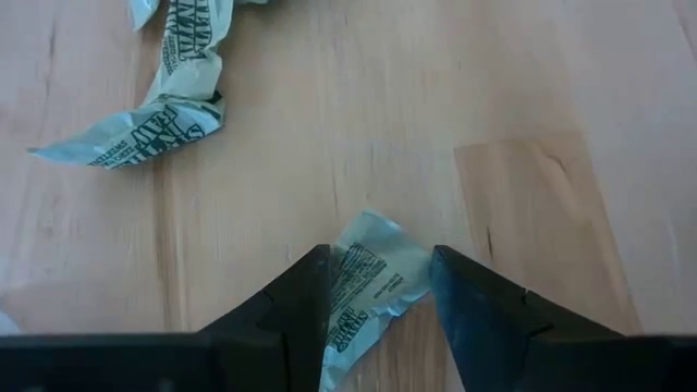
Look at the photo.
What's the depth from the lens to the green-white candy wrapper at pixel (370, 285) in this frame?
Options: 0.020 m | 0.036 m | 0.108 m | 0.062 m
0.108 m

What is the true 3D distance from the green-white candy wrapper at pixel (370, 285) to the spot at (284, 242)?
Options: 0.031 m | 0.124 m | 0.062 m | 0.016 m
0.031 m

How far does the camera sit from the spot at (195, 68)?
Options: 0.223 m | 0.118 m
0.118 m

